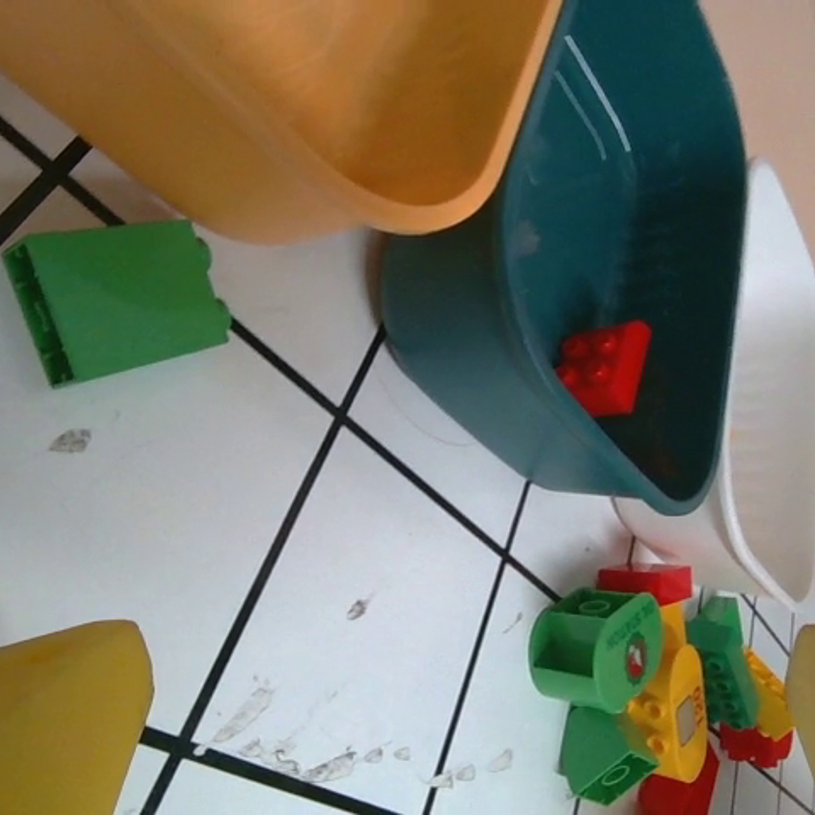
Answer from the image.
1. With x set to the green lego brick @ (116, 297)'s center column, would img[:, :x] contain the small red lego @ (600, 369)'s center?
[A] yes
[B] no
[B]
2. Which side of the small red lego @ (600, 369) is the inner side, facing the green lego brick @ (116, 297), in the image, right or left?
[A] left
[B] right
[A]
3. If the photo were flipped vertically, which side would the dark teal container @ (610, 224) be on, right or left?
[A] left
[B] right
[B]
